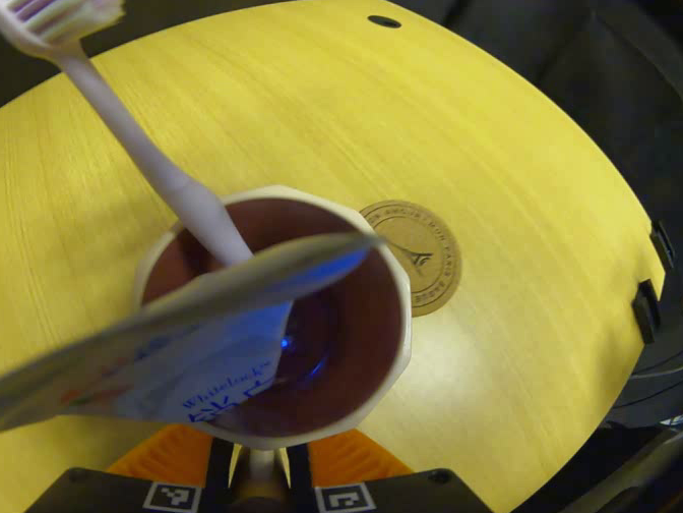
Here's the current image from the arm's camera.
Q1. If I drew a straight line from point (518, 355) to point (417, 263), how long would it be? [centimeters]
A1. 13.1 cm

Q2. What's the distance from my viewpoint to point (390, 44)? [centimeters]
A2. 35.3 cm

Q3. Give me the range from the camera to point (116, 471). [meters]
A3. 0.062 m

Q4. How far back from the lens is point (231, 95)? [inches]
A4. 10.4 in

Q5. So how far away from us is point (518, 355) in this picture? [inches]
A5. 9.4 in

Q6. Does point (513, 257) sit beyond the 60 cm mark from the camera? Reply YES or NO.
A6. NO

